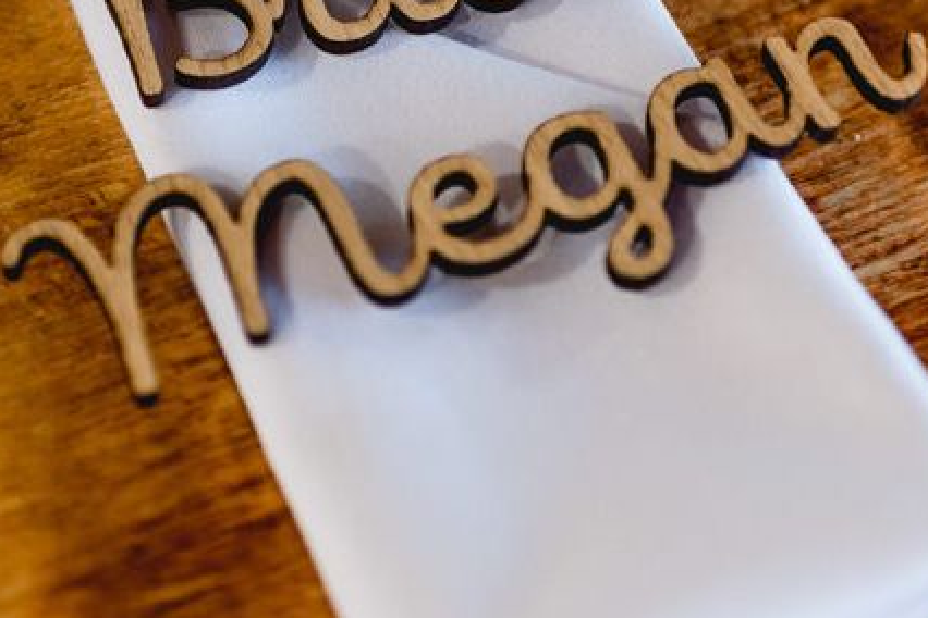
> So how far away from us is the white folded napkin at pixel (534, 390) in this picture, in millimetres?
352
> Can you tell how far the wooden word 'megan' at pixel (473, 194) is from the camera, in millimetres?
361
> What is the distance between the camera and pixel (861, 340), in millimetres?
354
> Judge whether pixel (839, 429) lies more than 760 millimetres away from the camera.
No
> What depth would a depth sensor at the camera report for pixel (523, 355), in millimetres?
355
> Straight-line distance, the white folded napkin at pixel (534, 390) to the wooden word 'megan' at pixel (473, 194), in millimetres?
31
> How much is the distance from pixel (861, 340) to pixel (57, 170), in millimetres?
133
